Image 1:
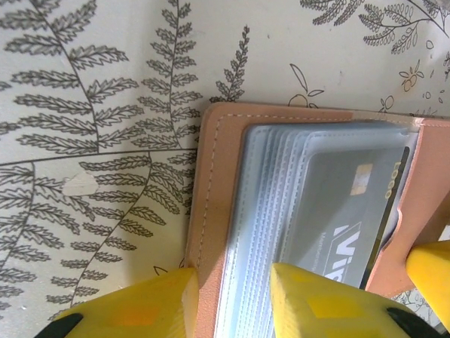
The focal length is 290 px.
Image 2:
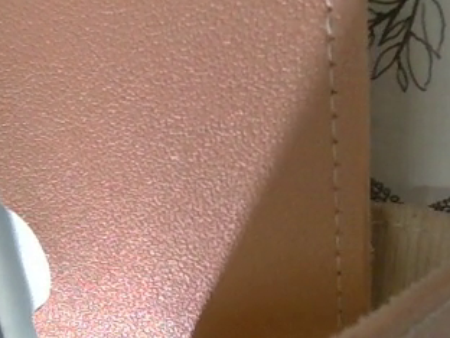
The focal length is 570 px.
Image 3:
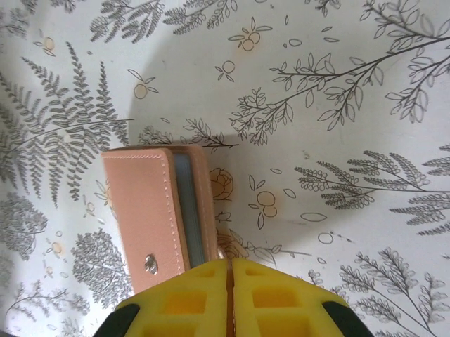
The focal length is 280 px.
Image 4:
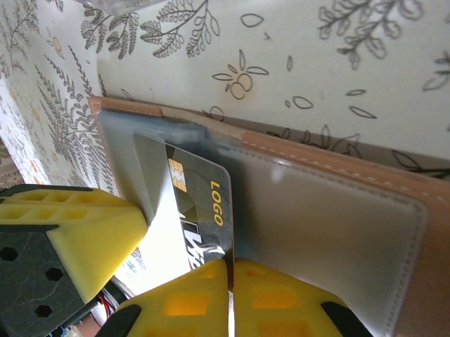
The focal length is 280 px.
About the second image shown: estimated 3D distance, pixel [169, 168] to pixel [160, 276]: 0.7 inches
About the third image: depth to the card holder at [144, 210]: 4.9 inches
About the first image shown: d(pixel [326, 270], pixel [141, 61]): 3.7 inches
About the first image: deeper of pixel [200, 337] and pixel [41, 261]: pixel [200, 337]
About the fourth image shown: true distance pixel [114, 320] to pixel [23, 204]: 3.7 inches
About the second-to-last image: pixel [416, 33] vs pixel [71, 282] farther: pixel [71, 282]
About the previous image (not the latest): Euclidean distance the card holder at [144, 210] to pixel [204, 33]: 3.4 inches
